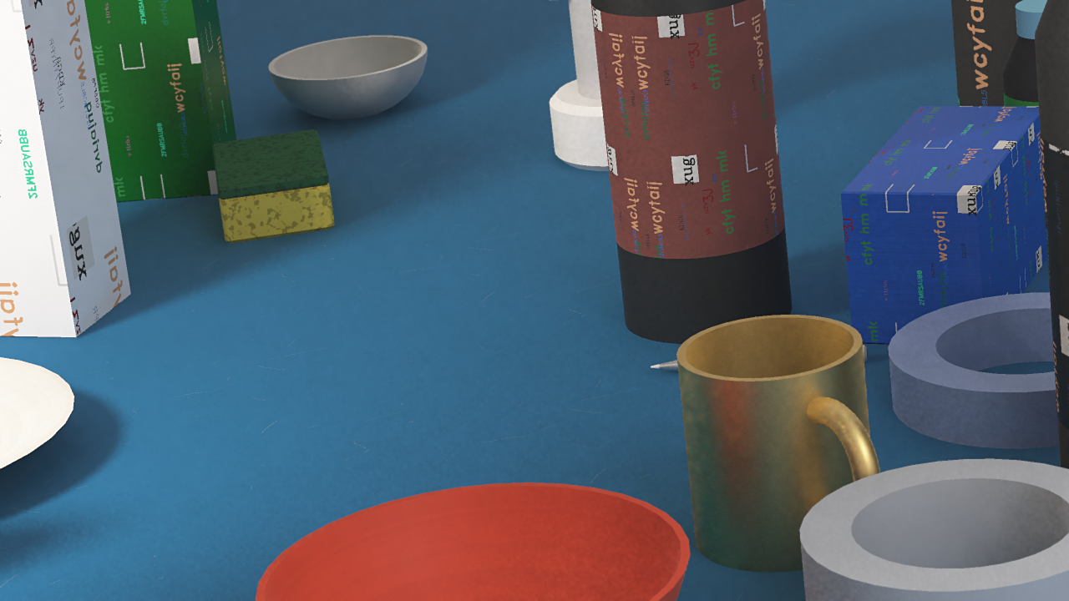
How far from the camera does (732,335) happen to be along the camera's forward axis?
4.122 ft

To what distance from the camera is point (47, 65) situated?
1.527 m

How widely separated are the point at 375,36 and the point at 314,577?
2.557 feet

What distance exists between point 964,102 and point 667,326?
11.77 inches

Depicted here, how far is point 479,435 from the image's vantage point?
4.538 ft

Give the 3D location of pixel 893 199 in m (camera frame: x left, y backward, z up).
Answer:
(-0.153, -1.406, 0.043)

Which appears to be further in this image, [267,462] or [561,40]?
[561,40]

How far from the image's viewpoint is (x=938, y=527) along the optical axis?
3.832 feet

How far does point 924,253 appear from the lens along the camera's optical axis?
4.624 ft

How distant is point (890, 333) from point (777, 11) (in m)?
0.589

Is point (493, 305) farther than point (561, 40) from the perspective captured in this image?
No

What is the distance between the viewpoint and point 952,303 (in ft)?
4.635

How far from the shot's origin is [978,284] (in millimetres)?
1405

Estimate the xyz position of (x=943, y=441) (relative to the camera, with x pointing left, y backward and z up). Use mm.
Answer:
(-164, -1321, -57)

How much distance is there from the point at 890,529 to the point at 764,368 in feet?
0.401

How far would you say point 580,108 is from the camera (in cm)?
171.0

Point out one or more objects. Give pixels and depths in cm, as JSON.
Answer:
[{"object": "sponge", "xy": [272, 186], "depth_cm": 166.1}, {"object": "bowl", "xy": [350, 74], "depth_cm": 191.0}]

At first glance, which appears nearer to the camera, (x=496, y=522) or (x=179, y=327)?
(x=496, y=522)
